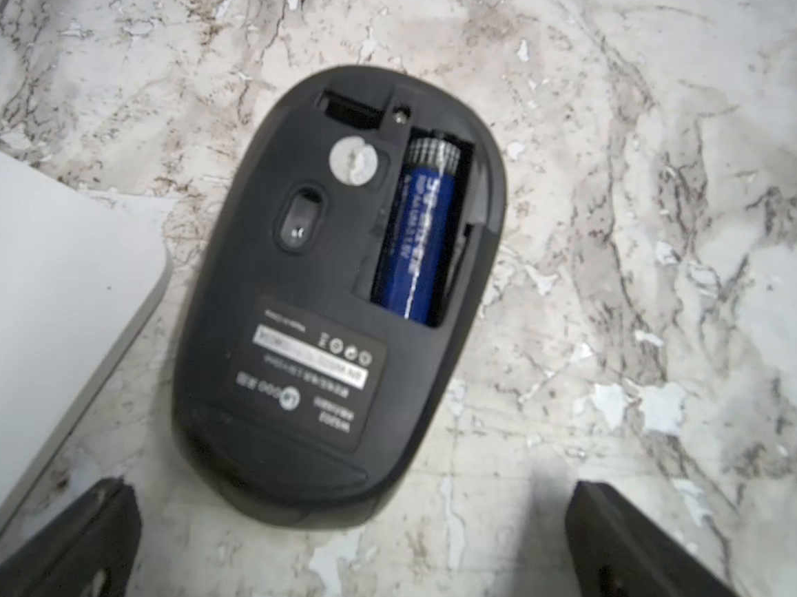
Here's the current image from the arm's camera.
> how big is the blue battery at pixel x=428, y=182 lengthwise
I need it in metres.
0.043 m
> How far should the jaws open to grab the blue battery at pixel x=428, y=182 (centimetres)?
1.3 cm
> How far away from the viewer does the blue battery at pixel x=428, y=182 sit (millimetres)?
110 mm
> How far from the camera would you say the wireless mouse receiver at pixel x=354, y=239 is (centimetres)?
10.6 cm
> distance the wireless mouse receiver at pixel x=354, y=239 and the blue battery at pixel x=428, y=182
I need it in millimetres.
22 mm
